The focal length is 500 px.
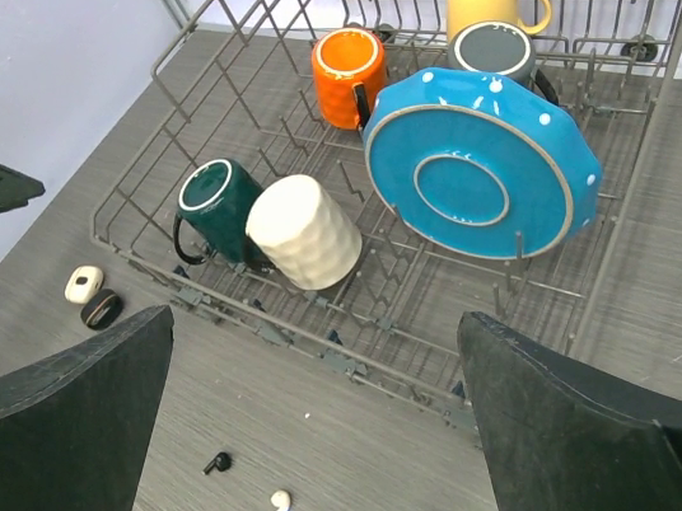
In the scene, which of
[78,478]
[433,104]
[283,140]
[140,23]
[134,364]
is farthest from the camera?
[140,23]

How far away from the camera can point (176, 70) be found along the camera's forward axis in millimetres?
868

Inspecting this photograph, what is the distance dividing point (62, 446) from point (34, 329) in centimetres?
67.8

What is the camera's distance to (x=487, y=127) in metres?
0.337

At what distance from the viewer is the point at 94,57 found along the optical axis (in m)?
0.842

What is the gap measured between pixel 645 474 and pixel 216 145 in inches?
28.77

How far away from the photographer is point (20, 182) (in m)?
0.445

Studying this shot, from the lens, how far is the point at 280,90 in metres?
0.752

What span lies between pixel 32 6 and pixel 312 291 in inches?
25.70

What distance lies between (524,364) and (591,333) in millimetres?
400

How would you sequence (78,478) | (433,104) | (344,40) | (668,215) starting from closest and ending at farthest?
(78,478) → (433,104) → (668,215) → (344,40)

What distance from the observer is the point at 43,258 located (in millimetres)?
720

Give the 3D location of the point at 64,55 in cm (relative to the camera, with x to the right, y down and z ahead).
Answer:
(-45.6, -33.1, 79.9)

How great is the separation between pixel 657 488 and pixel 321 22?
2.706ft

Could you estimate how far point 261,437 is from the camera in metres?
0.490

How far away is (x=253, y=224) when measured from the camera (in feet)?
1.546

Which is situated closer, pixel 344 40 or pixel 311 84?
pixel 344 40

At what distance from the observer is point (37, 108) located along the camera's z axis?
0.787m

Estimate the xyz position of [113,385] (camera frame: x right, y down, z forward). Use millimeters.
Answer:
(-49, 28, 105)

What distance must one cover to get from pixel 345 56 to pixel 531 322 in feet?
1.137

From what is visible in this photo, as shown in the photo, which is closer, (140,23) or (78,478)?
(78,478)

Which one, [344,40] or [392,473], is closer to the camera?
[392,473]

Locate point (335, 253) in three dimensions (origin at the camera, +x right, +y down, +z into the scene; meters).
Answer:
(-0.006, -0.002, 0.474)
